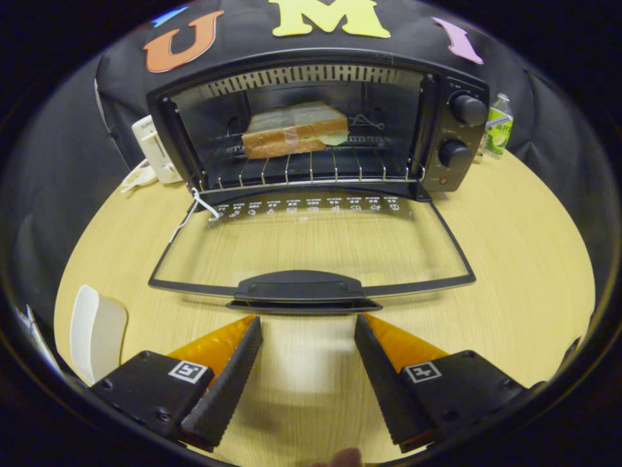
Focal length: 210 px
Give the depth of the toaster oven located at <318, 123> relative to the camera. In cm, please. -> Looks like 17.9 cm.
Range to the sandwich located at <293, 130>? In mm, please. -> The depth is 181 mm.
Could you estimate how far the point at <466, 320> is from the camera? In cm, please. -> About 13.1 cm.
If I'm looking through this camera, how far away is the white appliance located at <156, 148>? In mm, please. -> It's roughly 244 mm from the lens.
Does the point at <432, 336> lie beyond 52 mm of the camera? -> Yes
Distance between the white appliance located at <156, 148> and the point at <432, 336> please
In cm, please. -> They're about 45.6 cm apart.
